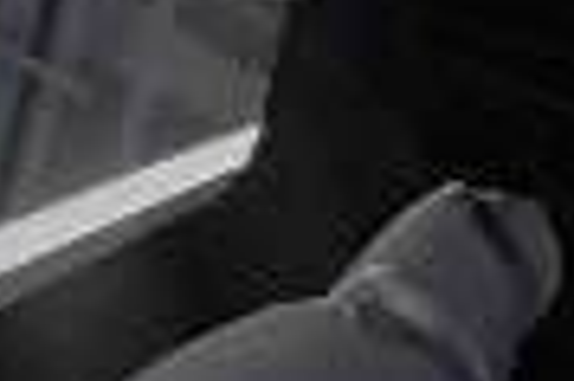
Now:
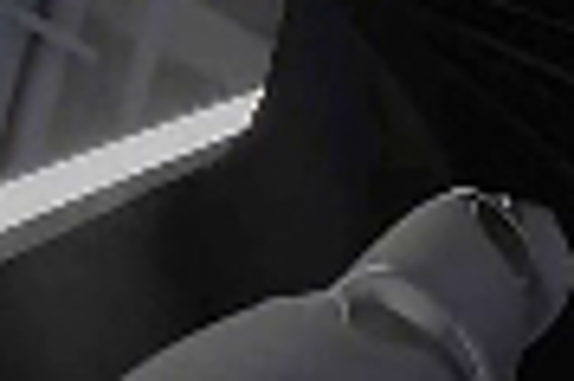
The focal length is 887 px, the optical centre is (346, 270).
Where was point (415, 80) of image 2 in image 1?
[412, 114]
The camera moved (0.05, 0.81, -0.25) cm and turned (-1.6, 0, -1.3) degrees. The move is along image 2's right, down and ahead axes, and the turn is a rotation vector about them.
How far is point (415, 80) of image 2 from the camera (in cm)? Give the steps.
In image 1: (412, 114)
Lens distortion: too large to triangulate
Depth by eye ≈ 141.3 cm
